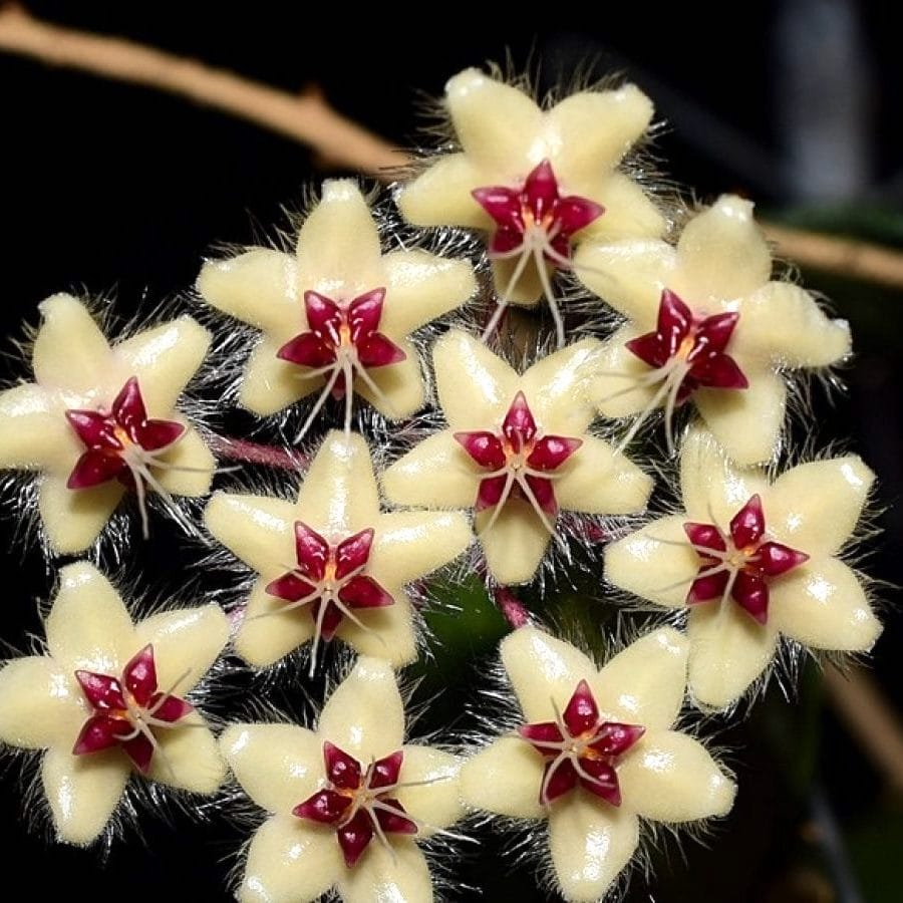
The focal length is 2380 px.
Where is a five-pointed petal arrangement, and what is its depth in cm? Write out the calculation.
Location: (751, 564)
Edges: (659, 604), (868, 492)
Apparent size = sqrt((868 - 659)**2 + (604 - 492)**2) = 237 px
True size ~ 1.3 cm
Distance from the camera = focal length * true size / apparent size = 2380 * 1.3 / 237 = 13.1 cm
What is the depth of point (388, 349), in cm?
12.7
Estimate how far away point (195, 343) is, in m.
0.128
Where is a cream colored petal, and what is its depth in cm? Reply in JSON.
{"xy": [673, 780], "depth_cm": 12.5}
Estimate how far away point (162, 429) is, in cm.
12.8
